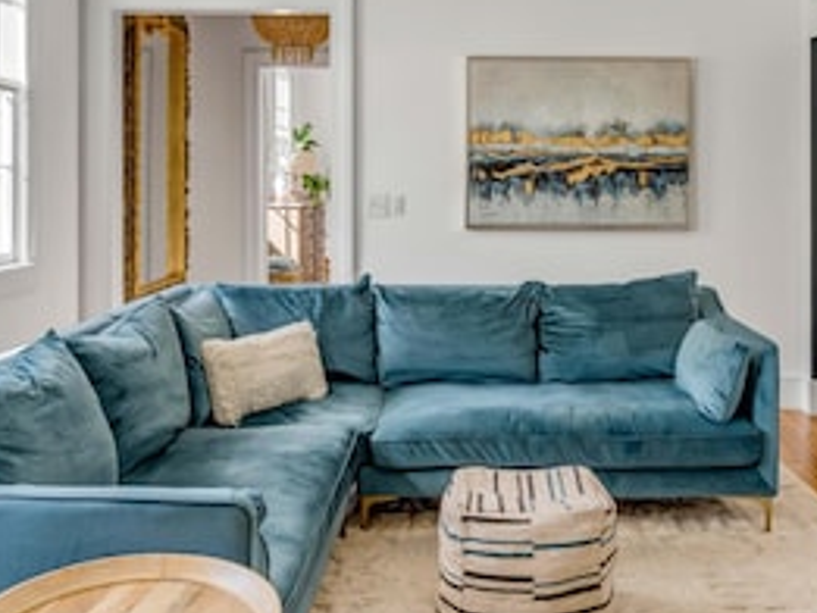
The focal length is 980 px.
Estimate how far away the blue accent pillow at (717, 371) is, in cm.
335.9
